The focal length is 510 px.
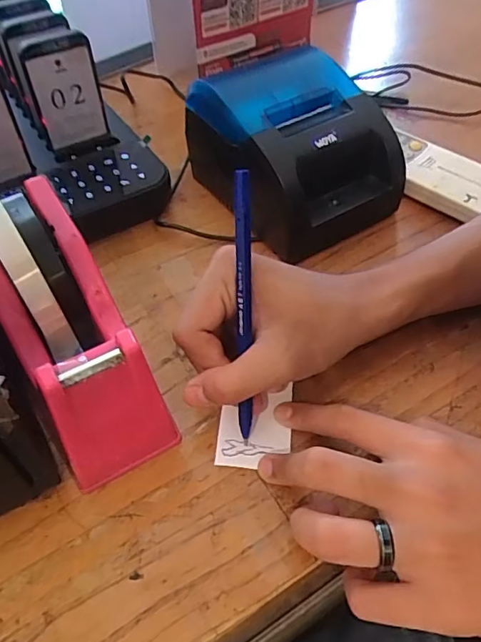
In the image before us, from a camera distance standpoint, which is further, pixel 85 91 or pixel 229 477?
pixel 85 91

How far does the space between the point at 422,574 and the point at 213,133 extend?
309 millimetres

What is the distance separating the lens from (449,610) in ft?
0.66

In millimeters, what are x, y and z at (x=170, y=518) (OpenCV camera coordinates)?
(-35, 98, 254)

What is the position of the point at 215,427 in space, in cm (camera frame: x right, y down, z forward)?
(-1.4, 5.9, 28.6)

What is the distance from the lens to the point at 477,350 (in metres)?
0.32

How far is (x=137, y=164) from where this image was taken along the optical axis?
15.48 inches

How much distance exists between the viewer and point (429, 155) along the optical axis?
1.361 ft

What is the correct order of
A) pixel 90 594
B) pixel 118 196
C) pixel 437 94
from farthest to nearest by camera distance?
pixel 437 94 > pixel 118 196 > pixel 90 594

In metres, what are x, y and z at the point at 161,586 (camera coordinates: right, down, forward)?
(-0.036, 0.121, 0.234)

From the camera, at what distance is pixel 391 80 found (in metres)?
0.52

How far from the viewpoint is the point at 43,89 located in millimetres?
375

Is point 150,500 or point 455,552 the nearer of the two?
point 455,552

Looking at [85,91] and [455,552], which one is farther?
[85,91]

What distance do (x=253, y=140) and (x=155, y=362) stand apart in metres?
0.16

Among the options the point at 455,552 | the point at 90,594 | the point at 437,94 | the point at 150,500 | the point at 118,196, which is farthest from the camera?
the point at 437,94

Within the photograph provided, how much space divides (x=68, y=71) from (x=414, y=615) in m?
0.40

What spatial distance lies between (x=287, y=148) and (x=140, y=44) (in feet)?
1.16

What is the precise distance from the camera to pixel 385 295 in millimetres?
280

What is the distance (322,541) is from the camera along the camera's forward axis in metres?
0.21

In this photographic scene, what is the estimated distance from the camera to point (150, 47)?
590 mm

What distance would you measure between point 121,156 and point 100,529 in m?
0.28

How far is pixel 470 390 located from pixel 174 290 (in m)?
0.20
